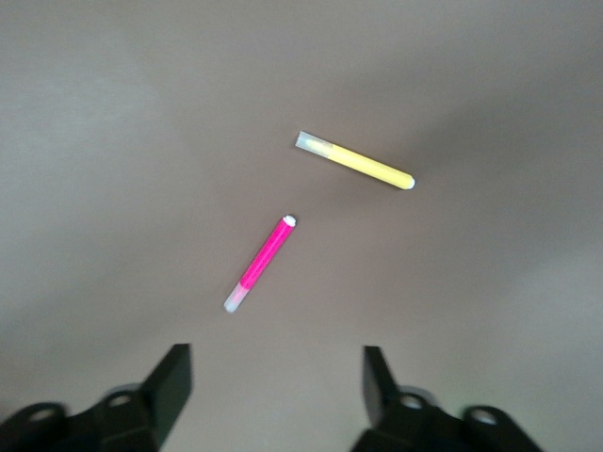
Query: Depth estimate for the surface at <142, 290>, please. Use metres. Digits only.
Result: 0.416
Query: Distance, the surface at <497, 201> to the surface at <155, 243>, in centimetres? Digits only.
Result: 38.5
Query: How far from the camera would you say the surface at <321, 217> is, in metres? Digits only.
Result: 0.402
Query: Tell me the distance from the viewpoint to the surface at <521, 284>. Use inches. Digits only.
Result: 18.2
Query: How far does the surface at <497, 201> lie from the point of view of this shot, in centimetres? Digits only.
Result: 41.4
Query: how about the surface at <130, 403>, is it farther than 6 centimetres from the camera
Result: yes
